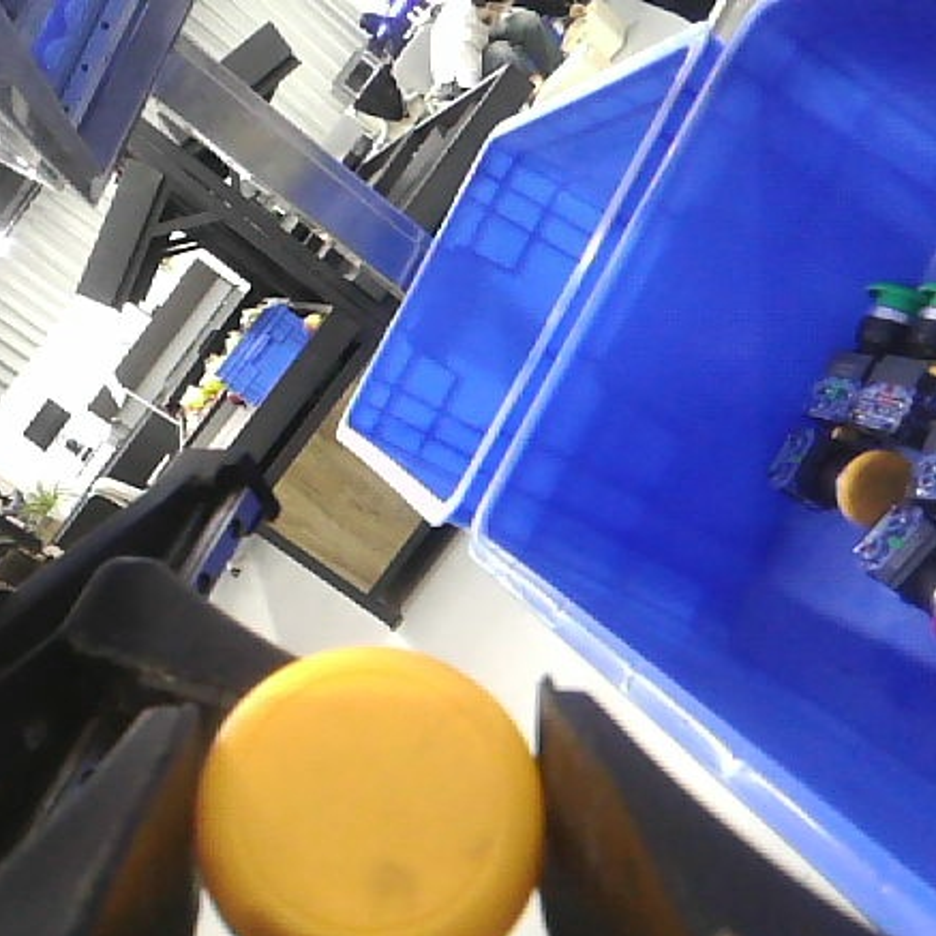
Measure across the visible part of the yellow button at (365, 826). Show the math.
Physical size ≈ 3.3 cm
Edges: (198, 826), (542, 826)
Apparent size = 542 - 198 = 344 px
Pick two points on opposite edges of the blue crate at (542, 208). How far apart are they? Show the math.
Physical size ≈ 31.3 cm
Edges: (396, 485), (618, 67)
Apparent size = √((618 - 396)² + (485 - 67)²) = 473 px
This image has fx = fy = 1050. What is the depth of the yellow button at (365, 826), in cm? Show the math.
Distance = focal length · physical size / apparent size = 1050 · 3.3 / 344 = 10.1 cm
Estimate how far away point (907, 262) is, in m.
0.579
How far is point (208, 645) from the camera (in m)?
0.175
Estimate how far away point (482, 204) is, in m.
0.968
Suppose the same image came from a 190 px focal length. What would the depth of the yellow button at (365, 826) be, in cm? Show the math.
Distance = focal length · physical size / apparent size = 190 · 3.3 / 344 = 1.8 cm
